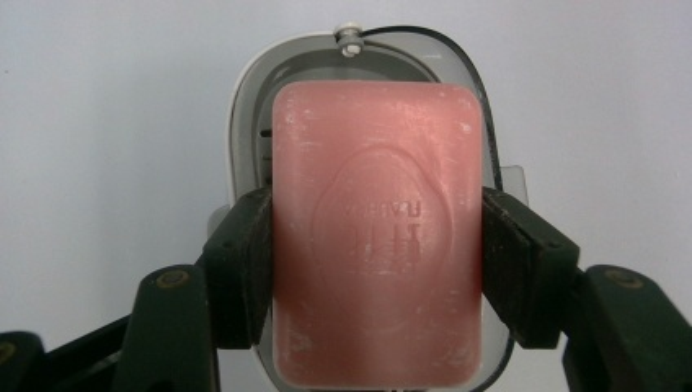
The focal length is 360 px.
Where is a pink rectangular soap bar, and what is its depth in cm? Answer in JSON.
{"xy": [376, 185], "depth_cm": 8.2}
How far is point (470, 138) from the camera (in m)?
0.084
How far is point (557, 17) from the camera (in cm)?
17.3
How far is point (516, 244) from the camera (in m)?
0.073
